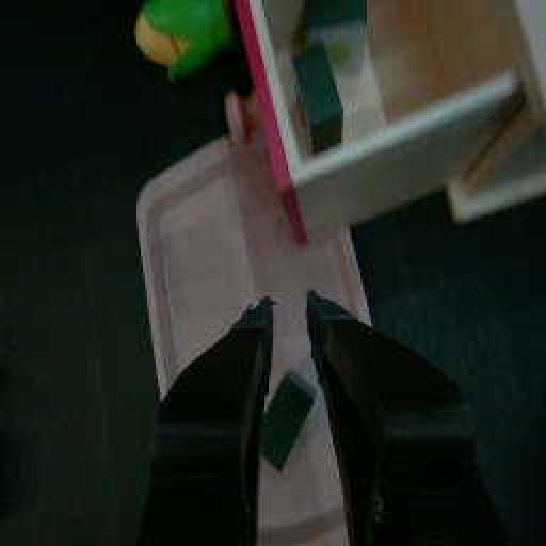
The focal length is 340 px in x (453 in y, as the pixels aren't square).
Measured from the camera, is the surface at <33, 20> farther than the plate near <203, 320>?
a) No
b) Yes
b
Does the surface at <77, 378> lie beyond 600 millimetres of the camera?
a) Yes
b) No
b
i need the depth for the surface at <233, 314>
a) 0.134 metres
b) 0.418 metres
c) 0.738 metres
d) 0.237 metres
d
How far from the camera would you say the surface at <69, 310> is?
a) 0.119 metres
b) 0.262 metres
b
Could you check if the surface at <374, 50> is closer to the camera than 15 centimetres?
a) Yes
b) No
b
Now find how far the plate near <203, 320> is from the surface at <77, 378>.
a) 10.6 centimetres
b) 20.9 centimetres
a
